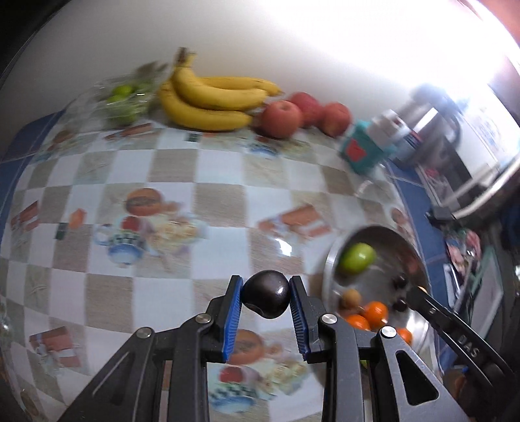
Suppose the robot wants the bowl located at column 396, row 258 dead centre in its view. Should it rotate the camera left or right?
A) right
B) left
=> A)
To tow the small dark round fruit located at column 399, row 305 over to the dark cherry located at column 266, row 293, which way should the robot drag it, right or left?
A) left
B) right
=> A)
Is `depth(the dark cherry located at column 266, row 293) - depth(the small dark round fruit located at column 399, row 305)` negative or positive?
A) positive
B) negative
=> B)
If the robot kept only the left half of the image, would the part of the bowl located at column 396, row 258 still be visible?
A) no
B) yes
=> A)
